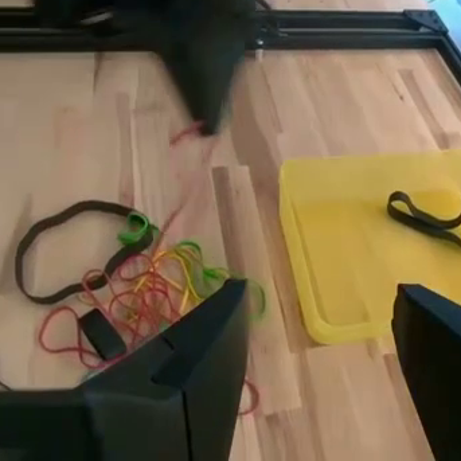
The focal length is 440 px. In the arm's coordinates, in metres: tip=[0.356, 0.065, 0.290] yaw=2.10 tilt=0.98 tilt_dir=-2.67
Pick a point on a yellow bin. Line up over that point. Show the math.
Yellow bin: pixel (355, 253)
Where the gripper would land: (260, 456)
Gap right in the image ~ 0.095 m
Gap up in the image ~ 0.200 m
Image right, in the arm's axes = (cos(yaw), sin(yaw)) = (cos(2.10), sin(2.10)) = (-0.505, 0.863)
Image up, in the arm's axes = (-sin(yaw), cos(yaw)) = (-0.863, -0.505)
Move = gap right * image right + gap up * image up = 0.095 * (-0.505, 0.863) + 0.200 * (-0.863, -0.505) = (-0.221, -0.019) m
Goal = tip + move = (0.356, 0.065) + (-0.221, -0.019) = (0.135, 0.046) m
Distance to move = sqrt((-0.221)**2 + (-0.019)**2) = 0.222 m
Lined up already (within 0.02 m)? 0.222 >= 0.02, so no
